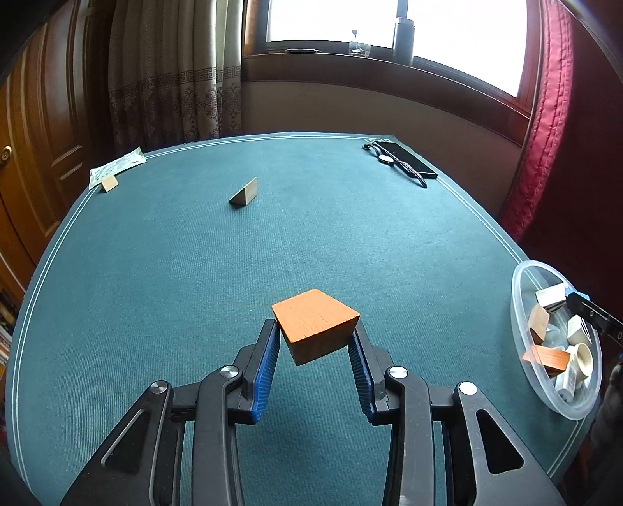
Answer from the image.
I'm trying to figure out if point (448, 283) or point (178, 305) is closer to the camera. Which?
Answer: Looks like point (178, 305).
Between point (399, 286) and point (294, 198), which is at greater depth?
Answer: Point (294, 198) is deeper.
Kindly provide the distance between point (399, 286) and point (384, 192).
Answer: Around 18.0 centimeters, point to point.
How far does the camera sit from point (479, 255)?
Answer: Roughly 26.8 centimeters from the viewpoint.
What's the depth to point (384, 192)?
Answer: Close to 34.4 centimeters.
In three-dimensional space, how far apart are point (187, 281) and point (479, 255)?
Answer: Straight line: 35.3 centimeters.
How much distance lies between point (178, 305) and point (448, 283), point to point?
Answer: Roughly 26.8 centimeters in a straight line.
